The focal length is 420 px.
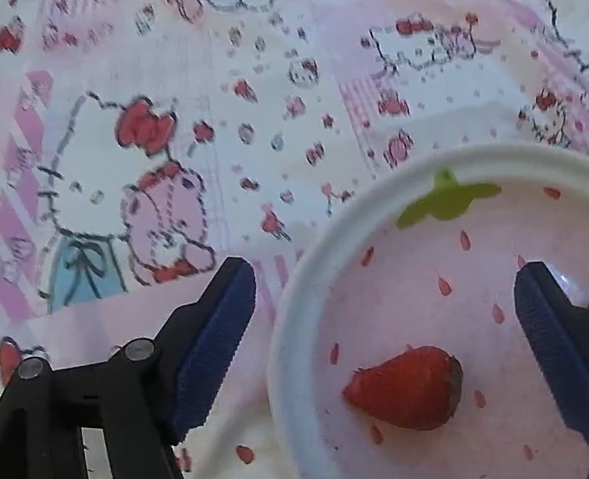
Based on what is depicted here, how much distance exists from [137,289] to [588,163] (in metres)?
0.218

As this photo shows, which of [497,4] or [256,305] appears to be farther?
[497,4]

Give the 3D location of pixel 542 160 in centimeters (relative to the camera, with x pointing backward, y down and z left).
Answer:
(-16.6, -3.4, -11.4)

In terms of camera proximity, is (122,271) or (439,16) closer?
(122,271)

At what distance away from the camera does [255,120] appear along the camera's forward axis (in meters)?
0.210

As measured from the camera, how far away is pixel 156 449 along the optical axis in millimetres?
61

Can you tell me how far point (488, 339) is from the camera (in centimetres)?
16.9

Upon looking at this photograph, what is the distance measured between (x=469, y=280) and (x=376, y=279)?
44mm

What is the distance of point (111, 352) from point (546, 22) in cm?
30.4

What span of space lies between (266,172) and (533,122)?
13.6 centimetres

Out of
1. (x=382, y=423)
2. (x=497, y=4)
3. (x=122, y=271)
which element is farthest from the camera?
(x=497, y=4)

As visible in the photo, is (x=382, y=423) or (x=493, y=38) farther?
(x=493, y=38)

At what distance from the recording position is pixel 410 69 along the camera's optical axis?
8.09 inches

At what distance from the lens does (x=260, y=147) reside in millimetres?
204

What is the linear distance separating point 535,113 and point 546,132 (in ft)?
0.041

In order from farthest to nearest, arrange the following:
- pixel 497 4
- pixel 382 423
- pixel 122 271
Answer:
pixel 497 4 > pixel 122 271 > pixel 382 423

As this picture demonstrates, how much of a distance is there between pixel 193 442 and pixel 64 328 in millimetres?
81

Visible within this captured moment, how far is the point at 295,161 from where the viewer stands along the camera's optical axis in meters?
0.197

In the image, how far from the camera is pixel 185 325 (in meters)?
0.094

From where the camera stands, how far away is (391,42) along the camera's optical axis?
218mm

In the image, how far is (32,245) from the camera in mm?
200

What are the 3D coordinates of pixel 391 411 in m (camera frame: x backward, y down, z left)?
(-0.152, 0.069, -0.034)

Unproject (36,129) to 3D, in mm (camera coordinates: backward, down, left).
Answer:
(-225, -58, 170)
